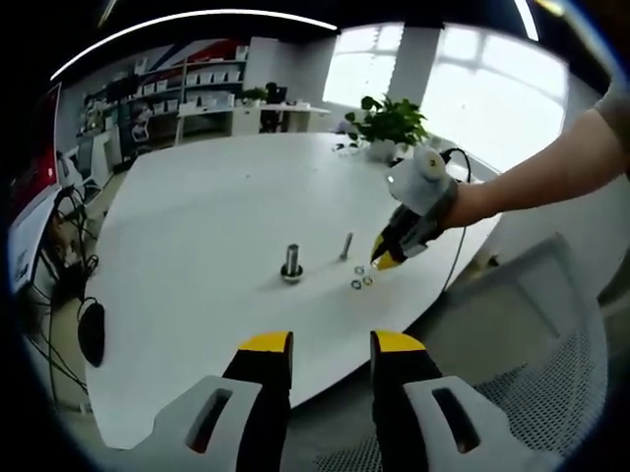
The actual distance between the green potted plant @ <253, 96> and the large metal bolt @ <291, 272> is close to 3.419 m.
